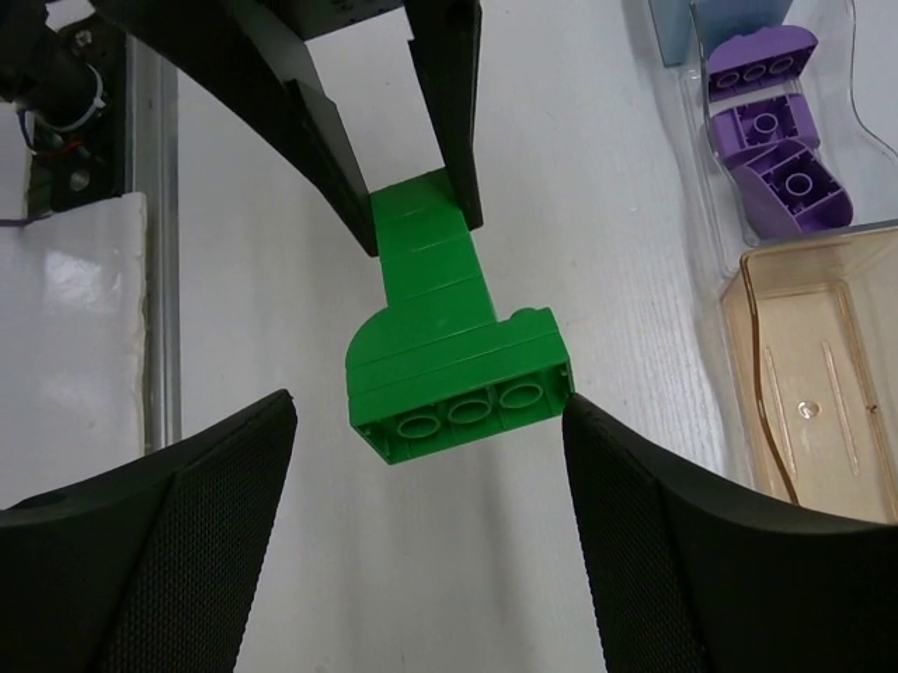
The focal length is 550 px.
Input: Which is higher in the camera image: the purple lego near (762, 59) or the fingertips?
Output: The purple lego near (762, 59)
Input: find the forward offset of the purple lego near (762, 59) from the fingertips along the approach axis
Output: Roughly 10.8 inches
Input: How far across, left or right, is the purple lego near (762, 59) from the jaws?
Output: Right by 7.9 inches
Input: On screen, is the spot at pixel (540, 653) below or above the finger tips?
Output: Below
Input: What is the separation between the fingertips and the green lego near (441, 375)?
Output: Roughly 0.4 inches
